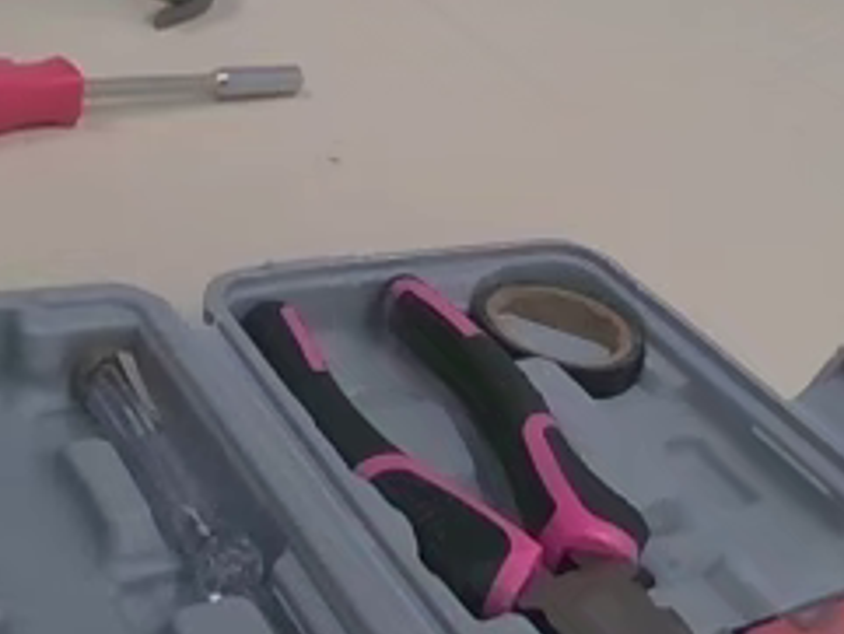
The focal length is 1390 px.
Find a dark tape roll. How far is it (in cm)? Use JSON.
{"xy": [576, 331], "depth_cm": 34.0}
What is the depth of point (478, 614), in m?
0.242
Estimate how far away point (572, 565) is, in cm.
25.9
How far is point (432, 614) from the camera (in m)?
0.235
